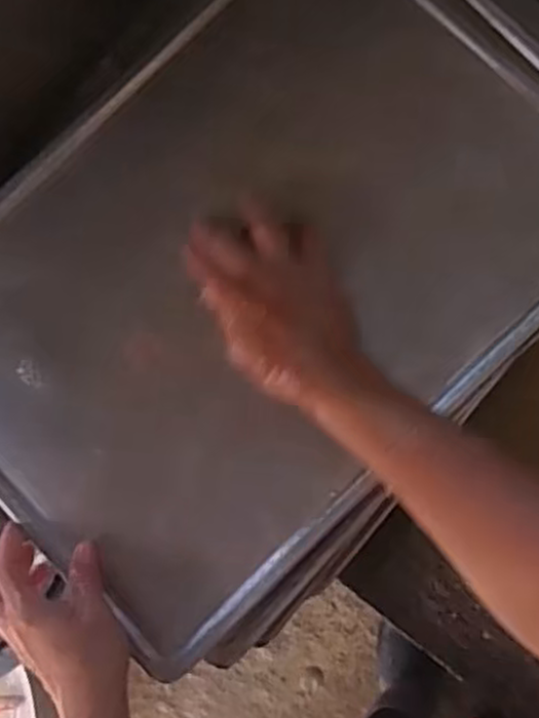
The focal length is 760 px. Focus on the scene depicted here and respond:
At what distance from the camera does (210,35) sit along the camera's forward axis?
1.815 ft

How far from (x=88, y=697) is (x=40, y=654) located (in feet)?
0.134

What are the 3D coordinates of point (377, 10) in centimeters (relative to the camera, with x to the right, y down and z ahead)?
(7.5, -23.9, 53.5)

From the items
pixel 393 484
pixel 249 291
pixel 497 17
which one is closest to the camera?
pixel 393 484

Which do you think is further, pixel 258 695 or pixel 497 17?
pixel 258 695

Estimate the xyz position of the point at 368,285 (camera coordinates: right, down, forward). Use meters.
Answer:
(0.066, -0.048, 0.509)

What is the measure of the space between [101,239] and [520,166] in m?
0.289

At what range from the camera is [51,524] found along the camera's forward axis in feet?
1.668

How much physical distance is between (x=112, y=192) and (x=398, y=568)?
328 mm

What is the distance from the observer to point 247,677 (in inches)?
49.31

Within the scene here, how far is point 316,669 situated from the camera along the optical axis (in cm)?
123.0

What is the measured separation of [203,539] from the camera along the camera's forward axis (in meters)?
0.504

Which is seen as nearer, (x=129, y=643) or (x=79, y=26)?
(x=129, y=643)

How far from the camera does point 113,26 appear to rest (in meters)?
0.590

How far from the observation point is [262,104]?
0.538 metres

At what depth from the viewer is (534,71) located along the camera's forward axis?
1.725 ft

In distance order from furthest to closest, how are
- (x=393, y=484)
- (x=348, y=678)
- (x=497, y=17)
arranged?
(x=348, y=678) > (x=497, y=17) > (x=393, y=484)

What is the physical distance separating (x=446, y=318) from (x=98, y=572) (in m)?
0.282

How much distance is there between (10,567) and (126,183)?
26.8 centimetres

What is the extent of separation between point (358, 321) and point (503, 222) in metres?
0.120

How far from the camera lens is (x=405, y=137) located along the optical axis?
1.720 ft

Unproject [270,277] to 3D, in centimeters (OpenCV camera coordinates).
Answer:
(0.1, -5.1, 48.7)

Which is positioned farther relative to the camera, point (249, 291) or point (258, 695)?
point (258, 695)
